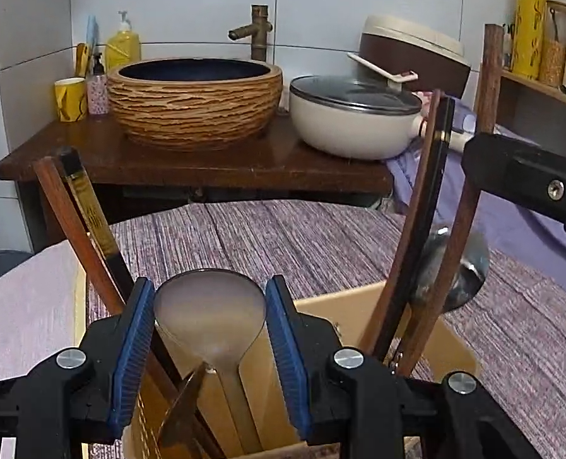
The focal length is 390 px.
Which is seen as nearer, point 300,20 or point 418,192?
point 418,192

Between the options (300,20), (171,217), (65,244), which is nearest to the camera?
(65,244)

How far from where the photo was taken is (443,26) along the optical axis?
0.996 meters

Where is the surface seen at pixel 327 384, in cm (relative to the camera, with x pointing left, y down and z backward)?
(-1.1, 3.4, -8.0)

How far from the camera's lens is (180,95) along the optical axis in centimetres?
62.0

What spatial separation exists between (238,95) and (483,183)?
1.993 feet

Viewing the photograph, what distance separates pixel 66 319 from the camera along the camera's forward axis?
32.0 centimetres

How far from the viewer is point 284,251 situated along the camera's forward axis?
46.9cm

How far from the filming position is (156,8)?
884mm

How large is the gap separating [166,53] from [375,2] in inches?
24.40

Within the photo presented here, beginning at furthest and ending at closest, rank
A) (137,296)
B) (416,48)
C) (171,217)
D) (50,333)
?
(416,48) → (171,217) → (50,333) → (137,296)

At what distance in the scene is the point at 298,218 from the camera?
0.537 m

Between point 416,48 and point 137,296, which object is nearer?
point 137,296

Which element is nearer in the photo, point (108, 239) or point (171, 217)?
point (108, 239)

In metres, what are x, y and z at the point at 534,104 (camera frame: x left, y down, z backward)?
(-0.822, -0.358, -1.000)

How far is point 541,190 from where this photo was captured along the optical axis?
0.302ft

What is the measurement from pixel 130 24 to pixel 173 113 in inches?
19.23

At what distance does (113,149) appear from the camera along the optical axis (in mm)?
709

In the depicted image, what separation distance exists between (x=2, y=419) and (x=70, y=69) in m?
1.105

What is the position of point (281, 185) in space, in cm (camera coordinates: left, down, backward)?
(0.3, -7.9, -68.7)

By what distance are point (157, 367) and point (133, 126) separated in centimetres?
63.6

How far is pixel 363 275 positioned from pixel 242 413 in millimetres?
344

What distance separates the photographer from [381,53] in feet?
2.712
